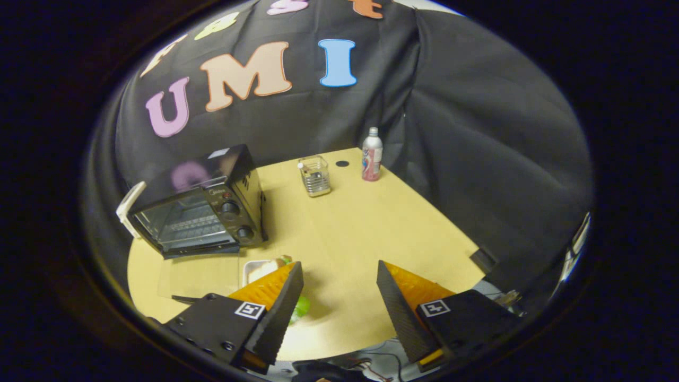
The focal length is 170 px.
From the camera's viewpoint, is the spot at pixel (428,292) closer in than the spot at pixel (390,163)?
yes

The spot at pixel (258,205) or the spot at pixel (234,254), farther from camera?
spot at pixel (258,205)

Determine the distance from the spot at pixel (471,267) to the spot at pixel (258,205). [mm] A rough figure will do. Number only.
518

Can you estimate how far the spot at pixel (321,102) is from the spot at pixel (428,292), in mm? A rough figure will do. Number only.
772

